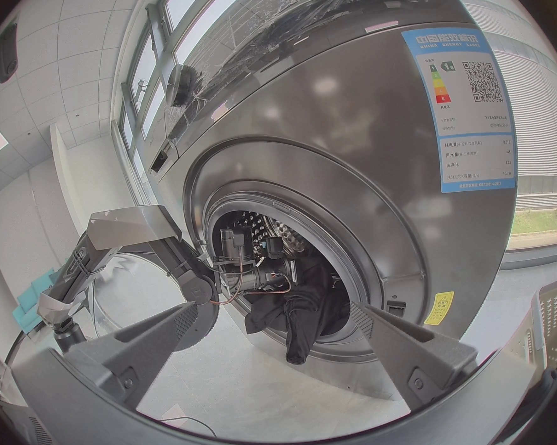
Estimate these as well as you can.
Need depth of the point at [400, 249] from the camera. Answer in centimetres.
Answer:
Somewhere near 12.2 centimeters.
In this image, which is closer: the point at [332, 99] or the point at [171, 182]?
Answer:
the point at [332, 99]
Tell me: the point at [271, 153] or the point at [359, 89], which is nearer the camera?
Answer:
Should be the point at [359, 89].
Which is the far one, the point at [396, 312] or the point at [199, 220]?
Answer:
the point at [199, 220]
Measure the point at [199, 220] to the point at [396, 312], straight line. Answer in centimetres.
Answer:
Close to 35.6 centimeters.
